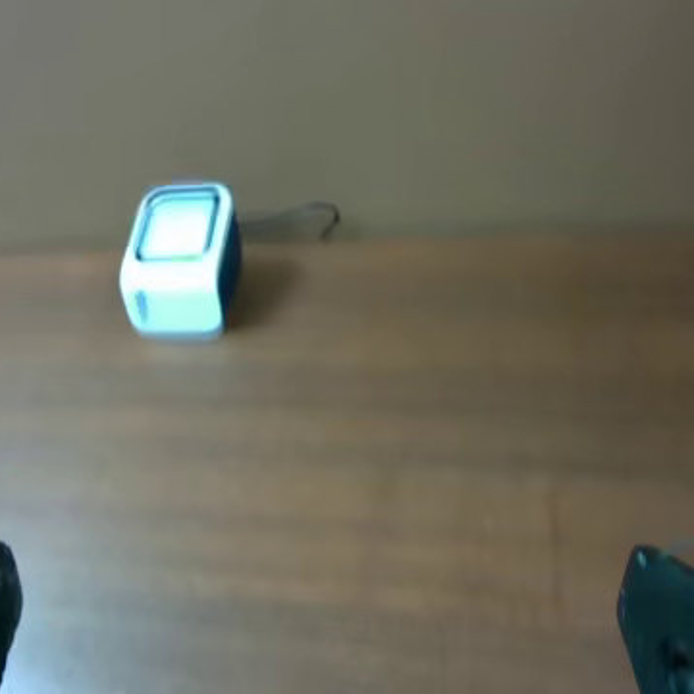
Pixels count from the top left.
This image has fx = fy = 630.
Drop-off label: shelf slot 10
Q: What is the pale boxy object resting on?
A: A brown wooden surface
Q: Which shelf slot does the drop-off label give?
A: The drop-off label gives shelf slot 10.
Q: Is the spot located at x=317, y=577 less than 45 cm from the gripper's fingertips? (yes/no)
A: Yes
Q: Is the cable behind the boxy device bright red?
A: No, the cable looks dark, not bright red.
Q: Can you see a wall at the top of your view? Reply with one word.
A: Yes
